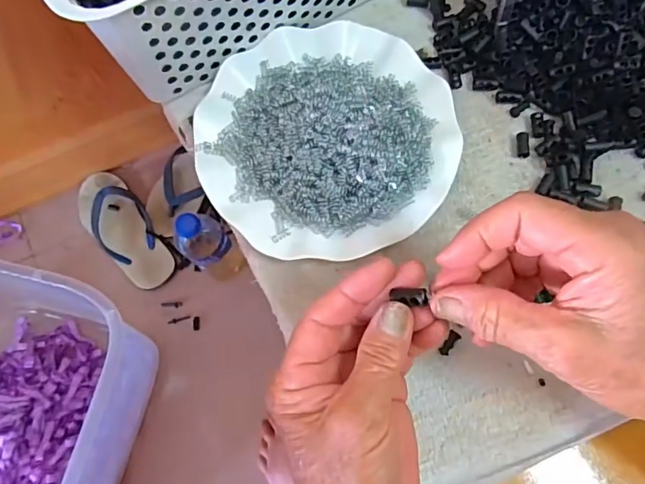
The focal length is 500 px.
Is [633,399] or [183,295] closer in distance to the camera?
[633,399]

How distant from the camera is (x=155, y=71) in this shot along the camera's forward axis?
1.142ft

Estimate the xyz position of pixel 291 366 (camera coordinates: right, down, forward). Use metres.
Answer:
(-0.015, 0.062, 0.254)

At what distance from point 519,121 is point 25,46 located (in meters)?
0.601

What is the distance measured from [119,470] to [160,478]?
66 mm

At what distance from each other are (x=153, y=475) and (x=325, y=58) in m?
0.680

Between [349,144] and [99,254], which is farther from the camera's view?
[99,254]

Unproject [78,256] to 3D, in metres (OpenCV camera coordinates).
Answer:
(-0.416, 0.024, 0.864)

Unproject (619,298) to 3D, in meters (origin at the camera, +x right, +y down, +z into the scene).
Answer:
(0.117, 0.022, 0.196)

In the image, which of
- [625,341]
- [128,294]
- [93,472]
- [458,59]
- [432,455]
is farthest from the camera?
[128,294]

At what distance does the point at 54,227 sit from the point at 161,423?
387 mm

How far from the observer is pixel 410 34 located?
0.405 m

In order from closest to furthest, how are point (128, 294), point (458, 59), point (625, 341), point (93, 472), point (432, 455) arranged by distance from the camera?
point (625, 341), point (432, 455), point (458, 59), point (93, 472), point (128, 294)

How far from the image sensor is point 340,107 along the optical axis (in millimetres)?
323

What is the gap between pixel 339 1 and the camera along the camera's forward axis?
39.1cm

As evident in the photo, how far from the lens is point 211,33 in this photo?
1.126 feet

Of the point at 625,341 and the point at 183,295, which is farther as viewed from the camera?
the point at 183,295

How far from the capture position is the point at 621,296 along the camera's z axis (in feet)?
0.642

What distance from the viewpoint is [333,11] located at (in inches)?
15.60

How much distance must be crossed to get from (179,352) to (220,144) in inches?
21.99

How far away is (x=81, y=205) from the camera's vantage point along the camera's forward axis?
2.906 feet

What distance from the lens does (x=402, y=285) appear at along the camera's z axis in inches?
10.08

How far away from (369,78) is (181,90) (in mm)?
144
